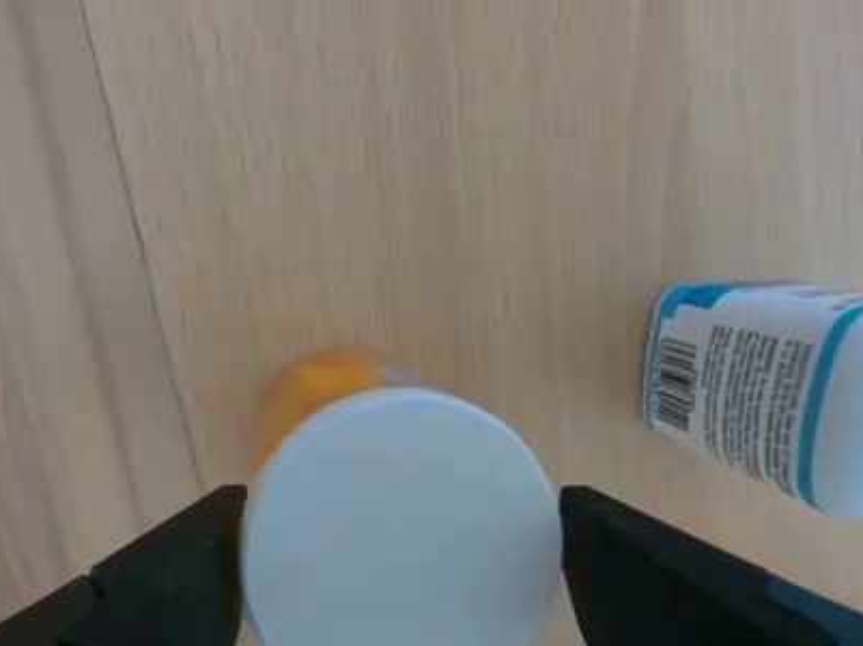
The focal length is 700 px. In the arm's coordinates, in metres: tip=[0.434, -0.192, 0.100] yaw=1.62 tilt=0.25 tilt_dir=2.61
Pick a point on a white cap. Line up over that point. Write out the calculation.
White cap: pixel (401, 528)
Where the gripper would land: (414, 513)
Error right in the picture ≈ -0.007 m
Error up in the picture ≈ 0.004 m
Picture right, in the arm's axes = (cos(yaw), sin(yaw)) = (cos(1.62), sin(1.62)) = (-0.049, 0.999)
Picture up, in the arm's axes = (-sin(yaw), cos(yaw)) = (-0.999, -0.049)
Move = error right · picture right + error up · picture up = -0.007 · (-0.049, 0.999) + 0.004 · (-0.999, -0.049) = (-0.004, -0.007) m
New position = tip + move = (0.434, -0.192) + (-0.004, -0.007) = (0.430, -0.199) m
Distance to move = √((-0.004)² + (-0.007)²) = 0.008 m
Lined up already (within 0.02 m)? 0.008 < 0.02, so yes
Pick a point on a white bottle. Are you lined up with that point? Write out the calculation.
White bottle: pixel (855, 395)
Where the gripper would land: (414, 513)
Error right in the picture ≈ 0.066 m
Error up in the picture ≈ 0.019 m
Picture right, in the arm's axes = (cos(yaw), sin(yaw)) = (cos(1.62), sin(1.62)) = (-0.049, 0.999)
Picture up, in the arm's axes = (-sin(yaw), cos(yaw)) = (-0.999, -0.049)
Move = error right · picture right + error up · picture up = 0.066 · (-0.049, 0.999) + 0.019 · (-0.999, -0.049) = (-0.022, 0.065) m
New position = tip + move = (0.434, -0.192) + (-0.022, 0.065) = (0.412, -0.127) m
Distance to move = √((-0.022)² + 0.065²) = 0.069 m
Lined up (within 0.02 m)? 0.069 ≥ 0.02, so no
